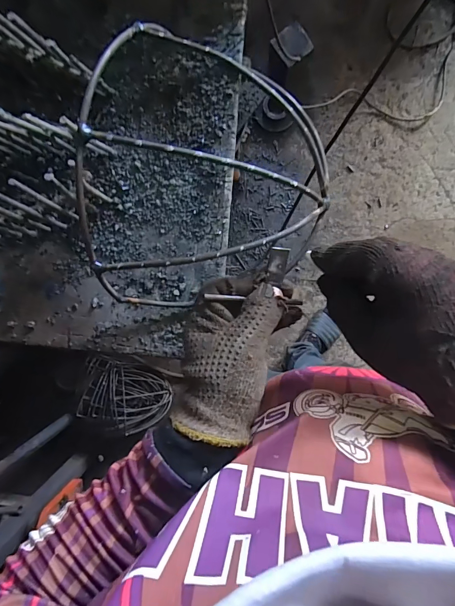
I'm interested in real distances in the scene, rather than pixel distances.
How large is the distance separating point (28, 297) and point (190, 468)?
0.25 metres

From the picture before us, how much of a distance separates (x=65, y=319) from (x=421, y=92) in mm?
1327

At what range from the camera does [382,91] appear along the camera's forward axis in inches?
46.66

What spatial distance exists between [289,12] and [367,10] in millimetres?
263

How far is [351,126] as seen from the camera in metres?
1.19

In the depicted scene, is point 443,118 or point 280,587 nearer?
point 280,587

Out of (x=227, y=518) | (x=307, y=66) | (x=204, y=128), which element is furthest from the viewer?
(x=307, y=66)

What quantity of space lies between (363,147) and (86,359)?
46.57 inches

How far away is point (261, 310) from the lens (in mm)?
277

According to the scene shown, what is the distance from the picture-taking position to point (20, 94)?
0.37 meters

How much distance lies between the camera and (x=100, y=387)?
1183 millimetres

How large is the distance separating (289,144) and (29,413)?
1.41m

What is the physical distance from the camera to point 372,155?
1.19 meters

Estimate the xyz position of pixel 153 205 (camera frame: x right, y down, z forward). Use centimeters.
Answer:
(-7.4, -9.8, 36.0)

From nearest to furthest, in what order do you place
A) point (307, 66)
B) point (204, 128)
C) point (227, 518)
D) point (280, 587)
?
point (280, 587), point (227, 518), point (204, 128), point (307, 66)

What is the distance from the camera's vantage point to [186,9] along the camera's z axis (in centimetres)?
35.4

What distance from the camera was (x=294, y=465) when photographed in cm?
25.0

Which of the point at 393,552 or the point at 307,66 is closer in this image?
the point at 393,552

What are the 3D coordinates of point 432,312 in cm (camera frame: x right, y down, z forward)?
(12.8, 0.6, 22.5)

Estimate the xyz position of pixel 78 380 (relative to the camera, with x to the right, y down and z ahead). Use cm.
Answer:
(-49.5, 25.8, 120.0)

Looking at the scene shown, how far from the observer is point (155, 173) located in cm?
35.9

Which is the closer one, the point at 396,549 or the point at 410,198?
the point at 396,549

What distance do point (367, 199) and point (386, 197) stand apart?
0.204ft
